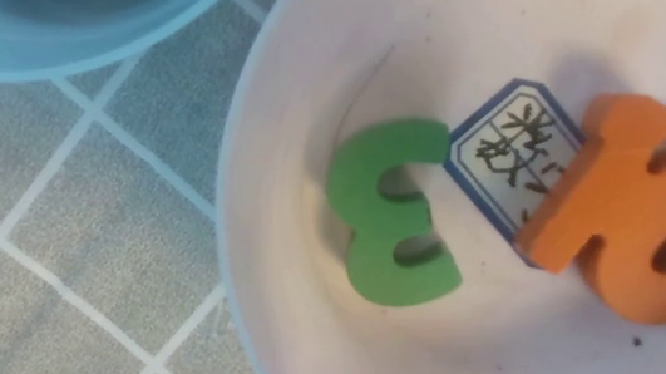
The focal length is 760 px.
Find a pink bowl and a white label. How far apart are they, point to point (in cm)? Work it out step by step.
Pink bowl: at (286, 362), depth ≈ 14.2 cm
White label: at (512, 148), depth ≈ 16.3 cm
Offset across the image ≈ 6.6 cm
Depth offset = 16.3 - 14.2 = 2.1 cm
Total distance = sqrt(offset across the image^2 + depth offset^2) = sqrt(6.6^2 + 2.1^2) = 6.9 cm
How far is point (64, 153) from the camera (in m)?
0.177
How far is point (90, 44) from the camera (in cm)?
13.7
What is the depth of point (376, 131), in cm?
16.0
